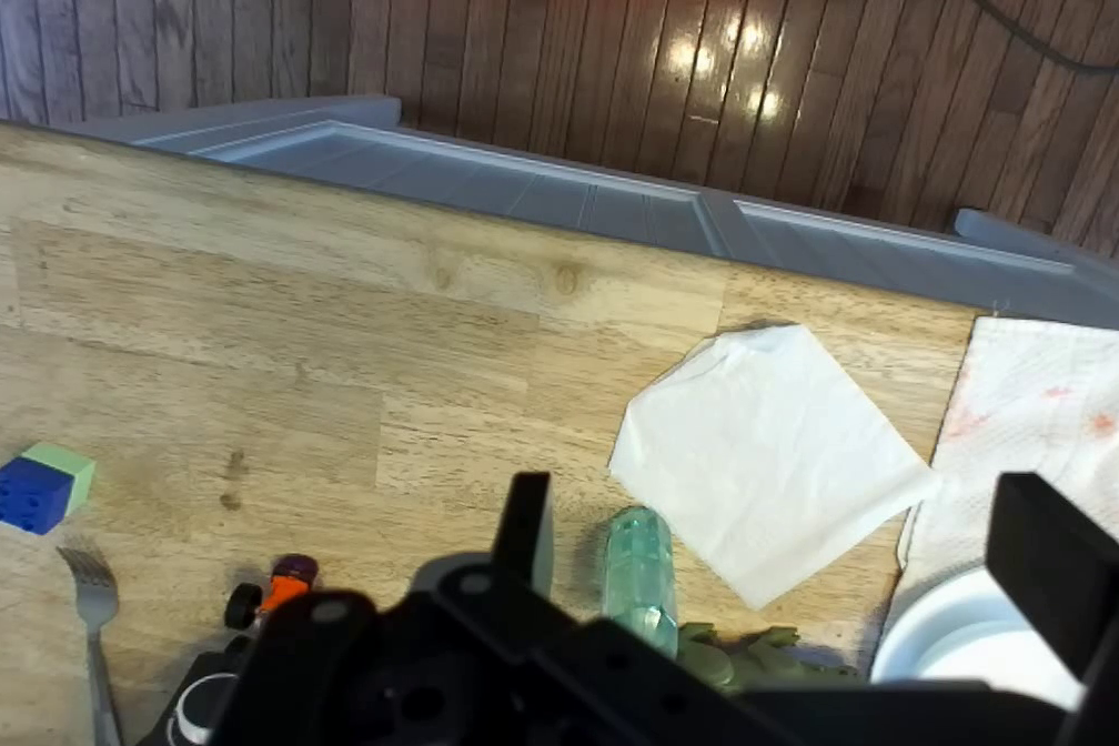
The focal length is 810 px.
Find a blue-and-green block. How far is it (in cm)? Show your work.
Position in the image: (42, 490)
Endpoints: (23, 530), (56, 447)
Size in pixels = sqrt((56 - 23)^2 + (530 - 447)^2) = 89 px
Real size ≈ 5.1 cm
Depth = focal length * real size / size in pixels = 810 * 5.1 / 89 = 46.4 cm
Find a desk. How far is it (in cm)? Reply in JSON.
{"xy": [238, 290], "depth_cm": 44.5}
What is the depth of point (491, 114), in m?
1.299
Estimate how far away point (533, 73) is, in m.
1.274
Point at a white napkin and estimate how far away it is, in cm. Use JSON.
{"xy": [760, 465], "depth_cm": 48.9}
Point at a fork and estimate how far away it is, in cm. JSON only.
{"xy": [96, 605], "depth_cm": 52.5}
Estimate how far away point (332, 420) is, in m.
0.477
